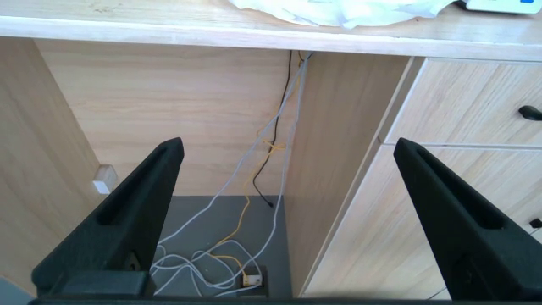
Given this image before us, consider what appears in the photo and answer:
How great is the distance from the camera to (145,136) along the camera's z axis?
1.011 metres

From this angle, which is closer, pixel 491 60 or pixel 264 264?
pixel 491 60

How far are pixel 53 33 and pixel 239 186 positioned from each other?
3.316 feet

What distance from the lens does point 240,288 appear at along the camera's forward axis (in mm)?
1041

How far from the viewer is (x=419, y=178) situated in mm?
114

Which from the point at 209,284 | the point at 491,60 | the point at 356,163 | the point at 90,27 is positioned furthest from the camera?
the point at 209,284

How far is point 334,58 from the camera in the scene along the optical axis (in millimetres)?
595

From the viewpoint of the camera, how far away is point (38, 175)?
0.776 m

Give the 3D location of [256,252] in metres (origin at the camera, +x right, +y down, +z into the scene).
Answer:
(-0.056, 0.361, 1.120)

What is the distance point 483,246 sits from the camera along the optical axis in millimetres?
79

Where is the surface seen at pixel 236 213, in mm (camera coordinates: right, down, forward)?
(-144, 224, 1219)

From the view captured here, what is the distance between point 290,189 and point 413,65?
0.796 meters

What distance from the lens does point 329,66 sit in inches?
24.65

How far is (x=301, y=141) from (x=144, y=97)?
0.515m

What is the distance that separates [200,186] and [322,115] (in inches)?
28.71

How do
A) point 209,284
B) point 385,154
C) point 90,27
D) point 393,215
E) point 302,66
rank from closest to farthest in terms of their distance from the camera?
point 90,27, point 385,154, point 393,215, point 302,66, point 209,284

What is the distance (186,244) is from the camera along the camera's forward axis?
3.684ft

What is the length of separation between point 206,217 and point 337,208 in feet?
2.504

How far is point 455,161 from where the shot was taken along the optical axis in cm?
42.0

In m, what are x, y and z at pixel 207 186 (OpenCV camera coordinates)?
(-0.269, 0.113, 1.229)

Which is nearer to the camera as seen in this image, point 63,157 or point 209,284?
point 63,157

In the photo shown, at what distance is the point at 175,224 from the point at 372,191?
3.021 ft

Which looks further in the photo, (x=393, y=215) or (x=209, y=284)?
(x=209, y=284)
